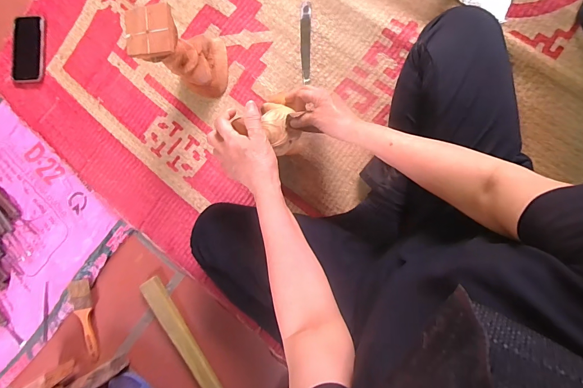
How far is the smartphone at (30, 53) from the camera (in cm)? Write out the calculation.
Edge pixels: (29, 15), (27, 83)
True span across the view ≈ 15.3 cm
Span in the image = √((29 - 27)² + (83 - 15)²) = 68 px
Focal length ≈ 340 px
Depth = focal length × true span / span in the image = 340 × 15.3 / 68 = 76.5 cm
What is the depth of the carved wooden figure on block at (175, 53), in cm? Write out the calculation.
Edge pixels: (124, 17), (228, 75)
True span across the view ≈ 22.3 cm
Span in the image = √((228 - 124)² + (75 - 17)²) = 119 px
Depth = focal length × true span / span in the image = 340 × 22.3 / 119 = 63.7 cm
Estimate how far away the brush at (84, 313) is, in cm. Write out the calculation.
Edge pixels: (79, 279), (93, 360)
True span across the view ≈ 17.8 cm
Span in the image = √((93 - 79)² + (360 - 279)²) = 82 px
Depth = focal length × true span / span in the image = 340 × 17.8 / 82 = 73.8 cm
